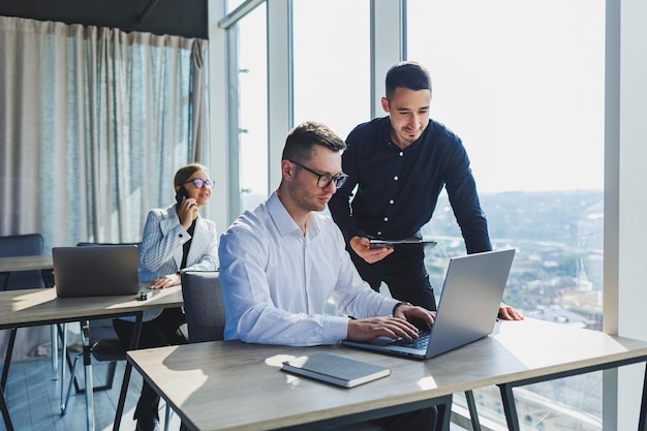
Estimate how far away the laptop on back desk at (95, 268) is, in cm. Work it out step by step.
Edges: (53, 271), (138, 268)
Real size ≈ 38.6 cm
Size in the image = √((138 − 53)² + (271 − 268)²) = 85 px
Focal length ≈ 640 px
Depth = focal length × real size / size in the image = 640 × 38.6 / 85 = 290.6 cm
